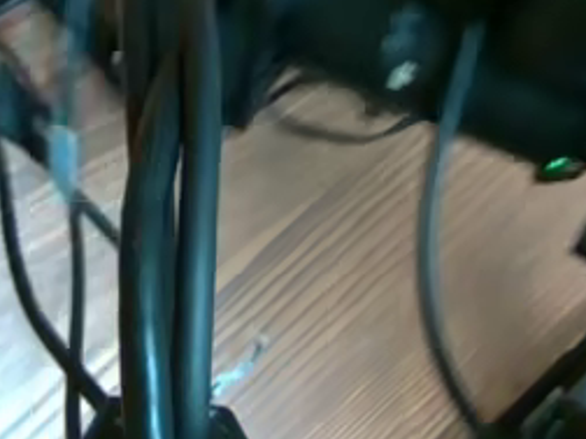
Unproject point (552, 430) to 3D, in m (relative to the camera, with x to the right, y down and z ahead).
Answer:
(0.154, 0.127, 0.492)

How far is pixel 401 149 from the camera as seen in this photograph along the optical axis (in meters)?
0.461

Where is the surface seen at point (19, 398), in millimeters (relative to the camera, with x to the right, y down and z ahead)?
(-125, 82, 337)

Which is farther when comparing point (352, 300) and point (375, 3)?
point (352, 300)

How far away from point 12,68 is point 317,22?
0.493 feet

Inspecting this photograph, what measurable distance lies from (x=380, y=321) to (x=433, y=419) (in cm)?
8.0

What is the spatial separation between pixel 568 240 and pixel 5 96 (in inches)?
15.89

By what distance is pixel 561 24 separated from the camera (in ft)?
0.662

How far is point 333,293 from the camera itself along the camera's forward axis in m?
0.440

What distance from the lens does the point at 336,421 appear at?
44.9 cm

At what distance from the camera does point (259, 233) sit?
0.407 m

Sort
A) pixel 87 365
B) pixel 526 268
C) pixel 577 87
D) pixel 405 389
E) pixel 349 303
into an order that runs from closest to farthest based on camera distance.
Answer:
pixel 577 87 → pixel 87 365 → pixel 349 303 → pixel 405 389 → pixel 526 268

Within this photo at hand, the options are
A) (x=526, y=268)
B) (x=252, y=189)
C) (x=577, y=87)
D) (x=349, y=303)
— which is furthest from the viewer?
(x=526, y=268)

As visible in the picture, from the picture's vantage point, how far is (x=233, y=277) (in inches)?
15.72

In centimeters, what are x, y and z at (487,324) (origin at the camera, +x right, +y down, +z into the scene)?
(12.2, 6.7, 51.5)

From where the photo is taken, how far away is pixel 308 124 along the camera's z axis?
1.373 ft

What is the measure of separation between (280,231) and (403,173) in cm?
9.4

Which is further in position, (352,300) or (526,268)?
(526,268)

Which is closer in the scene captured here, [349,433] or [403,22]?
[403,22]

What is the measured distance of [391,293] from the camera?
467 millimetres

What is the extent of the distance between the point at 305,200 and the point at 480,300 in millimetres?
155

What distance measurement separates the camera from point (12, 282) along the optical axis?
0.329m

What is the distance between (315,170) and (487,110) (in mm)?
190
